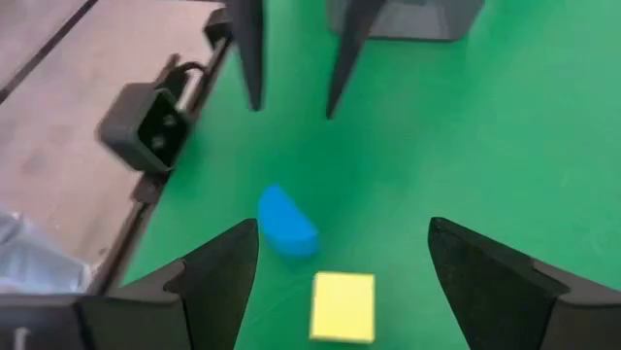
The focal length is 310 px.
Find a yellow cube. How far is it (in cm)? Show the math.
Pixel: (342, 306)
Endpoints: (311, 306), (374, 308)
Size in the image = √((374 - 311)² + (308 - 306)²) = 63 px
Physical size ≈ 3.2 cm
Depth = focal length · physical size / size in the image = 310 · 3.2 / 63 = 15.7 cm
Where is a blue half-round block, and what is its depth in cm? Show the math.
Pixel: (286, 221)
Endpoints: (260, 198), (310, 257)
Size in the image = √((310 - 260)² + (257 - 198)²) = 77 px
Physical size ≈ 4.5 cm
Depth = focal length · physical size / size in the image = 310 · 4.5 / 77 = 18.1 cm
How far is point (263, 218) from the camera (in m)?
0.171
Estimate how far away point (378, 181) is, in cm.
20.9
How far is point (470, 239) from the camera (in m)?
0.084
